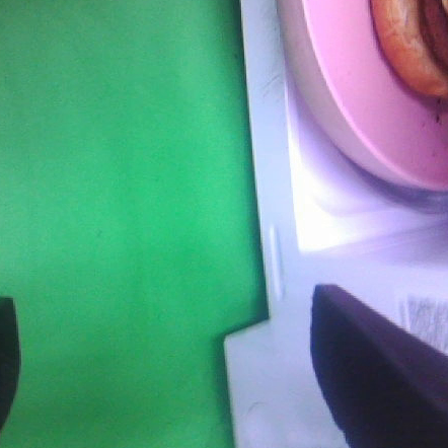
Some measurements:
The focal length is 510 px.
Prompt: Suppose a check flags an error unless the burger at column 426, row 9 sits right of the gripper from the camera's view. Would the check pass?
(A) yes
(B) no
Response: A

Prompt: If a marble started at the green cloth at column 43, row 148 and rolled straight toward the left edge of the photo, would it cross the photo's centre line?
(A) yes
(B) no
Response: B

